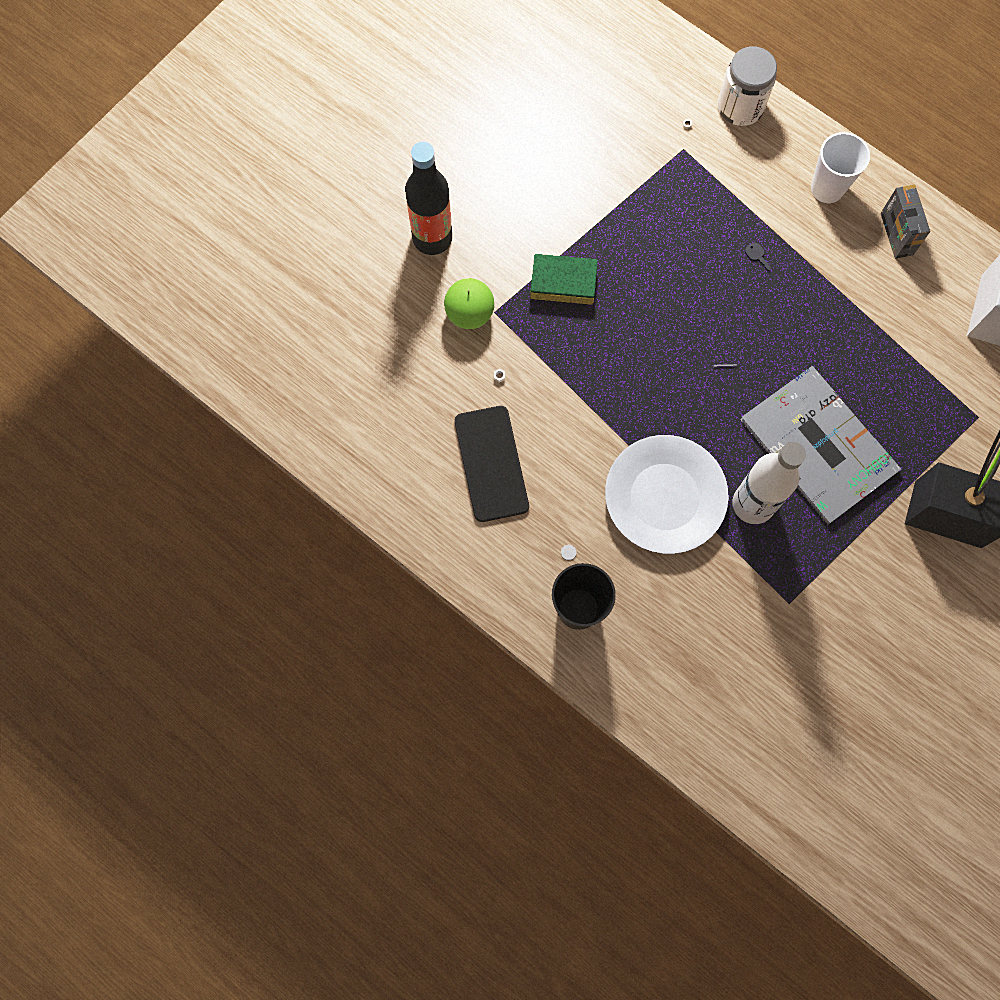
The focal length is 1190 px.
Work out how far the bottle @ (428, 202) is from the camera's viewpoint.
a. 0.99m
b. 1.61m
b. 1.61m
camera to the cup @ (841, 160) distance pls
a. 1.75m
b. 0.80m
c. 8.40m
d. 3.84m
a. 1.75m
Give the depth of the phone @ (491, 463) relative to the camera.
a. 3.03m
b. 1.66m
b. 1.66m
Find the depth of the plate @ (666, 494).
a. 1.65m
b. 1.16m
c. 0.81m
a. 1.65m
Estimate depth: the point at (878, 138).
a. 1.71m
b. 1.17m
c. 2.49m
c. 2.49m
closest to cam between the point at (462, 208) and the point at (858, 42)?
a. the point at (462, 208)
b. the point at (858, 42)
a. the point at (462, 208)
Compare the depth of the point at (660, 473) and the point at (854, 129). Which is farther?
a. the point at (660, 473)
b. the point at (854, 129)
b. the point at (854, 129)
